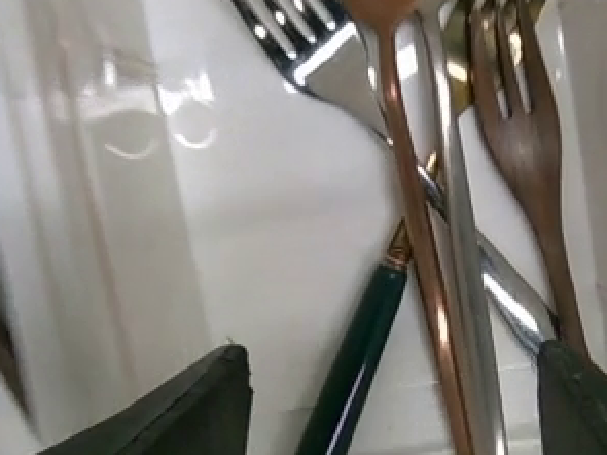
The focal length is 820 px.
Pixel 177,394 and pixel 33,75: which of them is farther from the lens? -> Pixel 33,75
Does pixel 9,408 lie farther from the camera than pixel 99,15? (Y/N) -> Y
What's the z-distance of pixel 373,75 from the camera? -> 237 millimetres
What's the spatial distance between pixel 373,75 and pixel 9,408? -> 143 millimetres
